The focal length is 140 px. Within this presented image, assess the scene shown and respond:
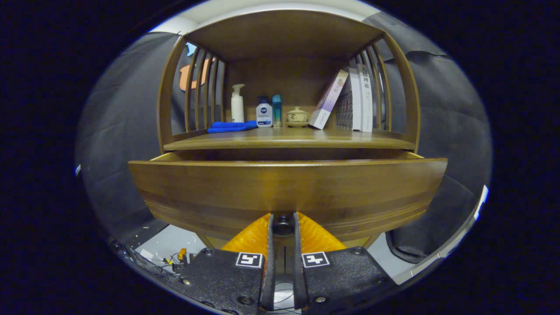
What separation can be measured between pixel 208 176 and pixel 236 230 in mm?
95

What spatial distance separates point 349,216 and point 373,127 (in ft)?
1.18

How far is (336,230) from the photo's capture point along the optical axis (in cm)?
15.7

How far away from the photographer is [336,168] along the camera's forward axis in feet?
0.42

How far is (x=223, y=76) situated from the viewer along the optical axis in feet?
1.47

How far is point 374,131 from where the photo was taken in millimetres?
354

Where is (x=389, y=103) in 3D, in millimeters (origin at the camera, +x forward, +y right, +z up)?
(255, 270, 167)

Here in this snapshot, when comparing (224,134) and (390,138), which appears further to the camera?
(224,134)

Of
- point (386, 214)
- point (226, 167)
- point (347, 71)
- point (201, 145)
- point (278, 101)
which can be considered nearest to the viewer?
point (226, 167)

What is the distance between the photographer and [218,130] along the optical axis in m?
0.40

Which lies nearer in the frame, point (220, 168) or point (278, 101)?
point (220, 168)

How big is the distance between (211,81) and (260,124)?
0.28m

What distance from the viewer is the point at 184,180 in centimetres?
13.7

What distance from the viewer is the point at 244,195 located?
0.14 metres

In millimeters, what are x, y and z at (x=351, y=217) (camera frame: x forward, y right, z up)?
(149, 86, -85)

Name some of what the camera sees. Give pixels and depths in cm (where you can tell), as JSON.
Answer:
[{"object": "lidded ceramic pot", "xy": [297, 117], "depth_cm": 45.6}, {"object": "countertop", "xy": [288, 139]}, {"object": "small dark knob", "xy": [283, 224]}, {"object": "folded blue cloth", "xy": [232, 127], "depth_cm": 40.9}, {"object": "small white bottle", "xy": [264, 113], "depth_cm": 49.4}, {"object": "white pump bottle", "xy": [237, 104], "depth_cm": 44.5}]

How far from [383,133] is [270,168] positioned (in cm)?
35.0

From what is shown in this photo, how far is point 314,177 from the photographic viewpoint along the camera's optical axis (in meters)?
0.13
